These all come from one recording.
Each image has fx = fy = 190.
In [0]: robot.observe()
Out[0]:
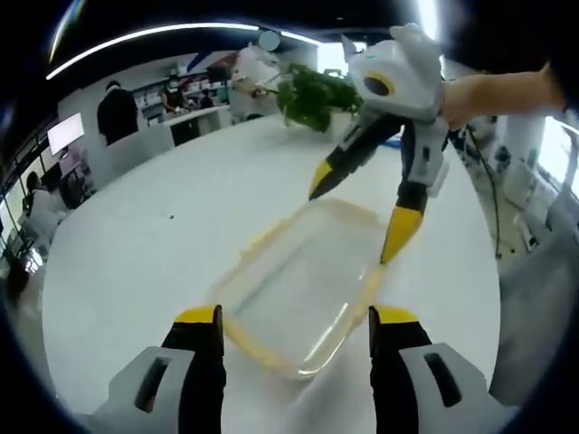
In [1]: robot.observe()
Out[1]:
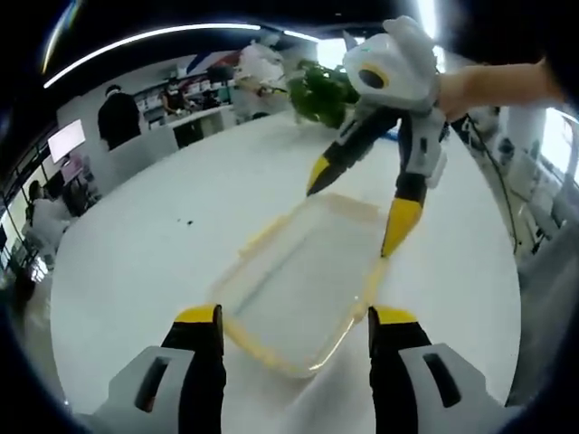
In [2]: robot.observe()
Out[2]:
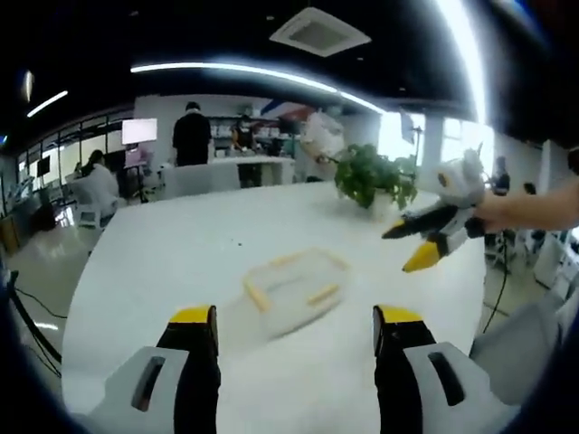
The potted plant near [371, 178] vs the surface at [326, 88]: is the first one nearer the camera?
yes
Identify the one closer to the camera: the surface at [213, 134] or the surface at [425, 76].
the surface at [425, 76]
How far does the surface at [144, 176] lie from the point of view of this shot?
325.4 cm
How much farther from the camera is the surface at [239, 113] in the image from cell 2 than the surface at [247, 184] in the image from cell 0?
388.1 cm
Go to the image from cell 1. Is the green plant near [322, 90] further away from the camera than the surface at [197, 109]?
no
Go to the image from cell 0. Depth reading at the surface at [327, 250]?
26.0 cm
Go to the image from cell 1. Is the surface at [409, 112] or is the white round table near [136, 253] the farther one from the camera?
the white round table near [136, 253]
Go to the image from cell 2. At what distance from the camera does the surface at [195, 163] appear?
207.3 cm
